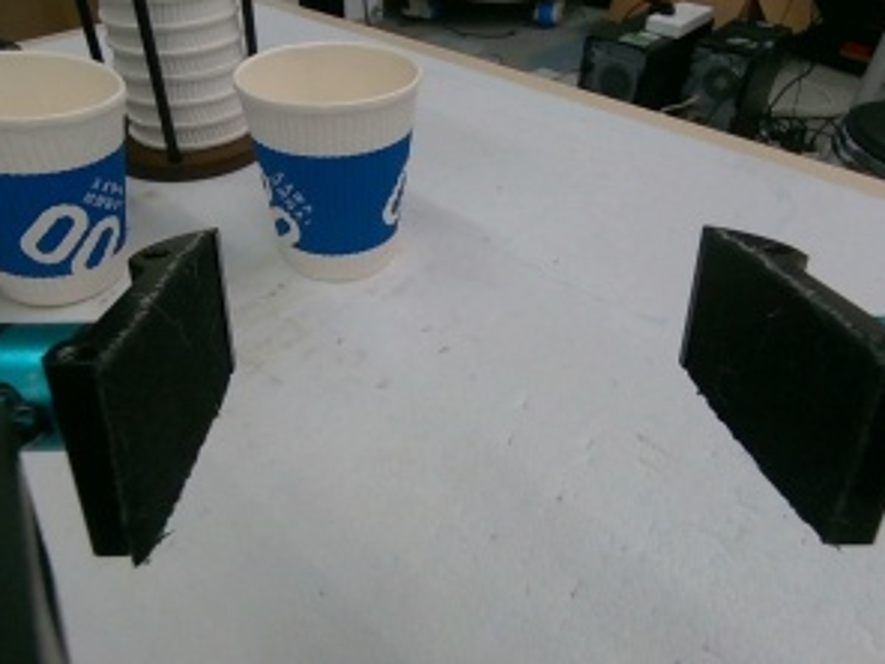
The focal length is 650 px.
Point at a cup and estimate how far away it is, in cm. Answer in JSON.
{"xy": [61, 183], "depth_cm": 25.7}
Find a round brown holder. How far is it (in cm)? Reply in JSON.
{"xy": [207, 163], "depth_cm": 38.4}
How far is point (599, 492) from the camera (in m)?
0.220
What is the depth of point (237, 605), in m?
0.188
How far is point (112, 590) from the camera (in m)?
0.192
